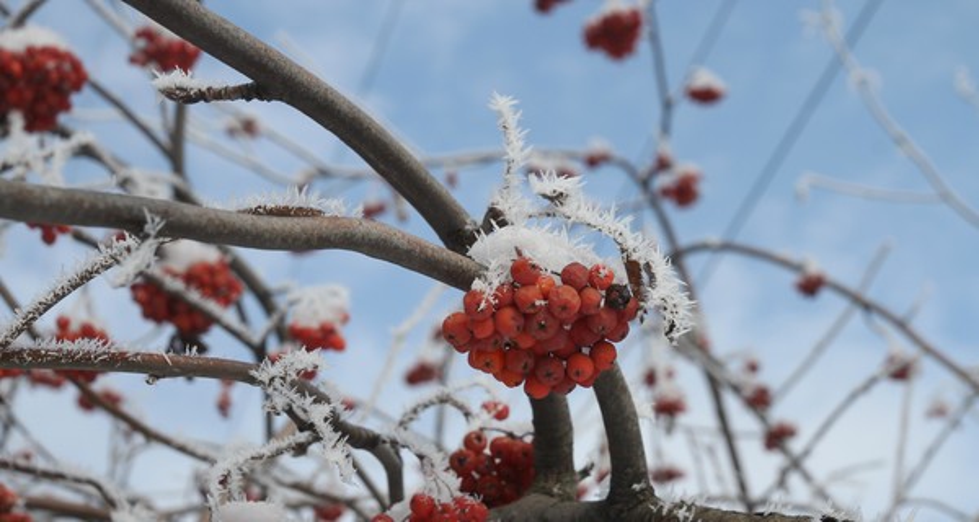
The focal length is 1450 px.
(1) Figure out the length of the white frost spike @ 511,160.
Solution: 4.0 centimetres.
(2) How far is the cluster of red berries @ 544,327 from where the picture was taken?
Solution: 42.7 centimetres.
